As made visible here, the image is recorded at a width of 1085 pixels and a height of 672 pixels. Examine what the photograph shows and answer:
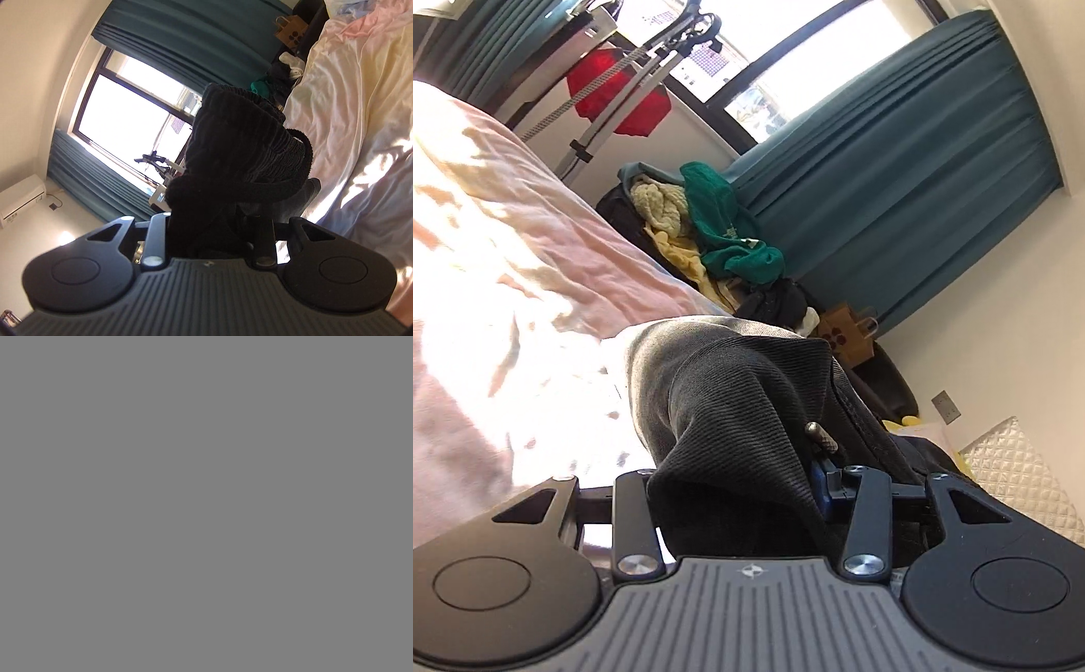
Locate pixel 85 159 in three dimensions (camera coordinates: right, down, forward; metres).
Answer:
(-1.450, -0.015, 1.910)

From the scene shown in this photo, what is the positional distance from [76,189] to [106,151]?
0.662 meters

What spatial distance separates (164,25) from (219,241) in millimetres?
1957

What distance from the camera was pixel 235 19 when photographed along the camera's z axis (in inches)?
56.17

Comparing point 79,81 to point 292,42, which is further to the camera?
point 79,81

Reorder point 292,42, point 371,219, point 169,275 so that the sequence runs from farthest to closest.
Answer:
point 292,42, point 371,219, point 169,275

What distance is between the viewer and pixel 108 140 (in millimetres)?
2119

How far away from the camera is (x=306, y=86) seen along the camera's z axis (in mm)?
547

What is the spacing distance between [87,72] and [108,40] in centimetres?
45.1

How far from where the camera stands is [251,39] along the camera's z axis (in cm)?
147.8

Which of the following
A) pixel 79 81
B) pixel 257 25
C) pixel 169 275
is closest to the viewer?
pixel 169 275

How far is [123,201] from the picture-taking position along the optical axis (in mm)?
2020

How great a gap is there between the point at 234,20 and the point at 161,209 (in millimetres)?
1717

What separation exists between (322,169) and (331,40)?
0.504 meters

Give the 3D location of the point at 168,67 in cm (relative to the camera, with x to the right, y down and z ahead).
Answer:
(-38.3, -84.0, 156.7)

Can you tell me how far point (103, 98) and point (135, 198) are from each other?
1.225 metres

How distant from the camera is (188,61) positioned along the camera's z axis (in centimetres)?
156.4

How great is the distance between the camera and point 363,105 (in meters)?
0.284

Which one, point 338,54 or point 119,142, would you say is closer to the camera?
point 338,54

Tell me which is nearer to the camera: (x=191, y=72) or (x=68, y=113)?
(x=191, y=72)

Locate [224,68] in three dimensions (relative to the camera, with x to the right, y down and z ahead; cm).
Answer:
(12.4, -81.5, 156.8)

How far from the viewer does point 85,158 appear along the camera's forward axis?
1906mm

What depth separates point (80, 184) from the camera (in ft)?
6.642
